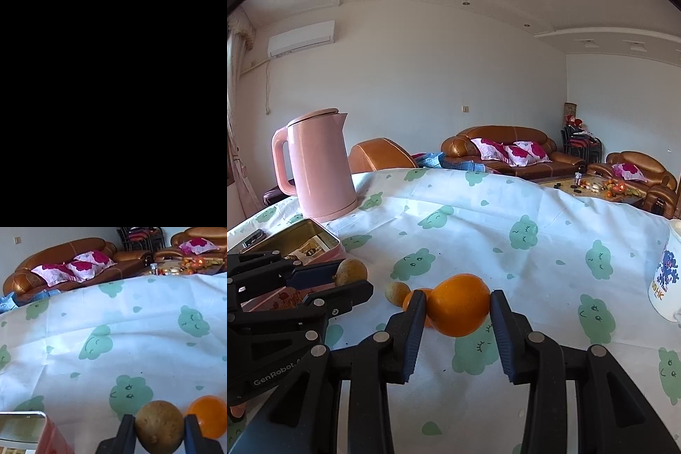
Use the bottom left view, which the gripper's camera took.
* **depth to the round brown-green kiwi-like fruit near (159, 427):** 9.8cm.
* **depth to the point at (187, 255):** 296.6cm.
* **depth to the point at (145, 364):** 26.1cm.
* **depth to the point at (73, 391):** 24.8cm.
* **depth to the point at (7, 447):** 18.9cm.
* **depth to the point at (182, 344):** 27.4cm.
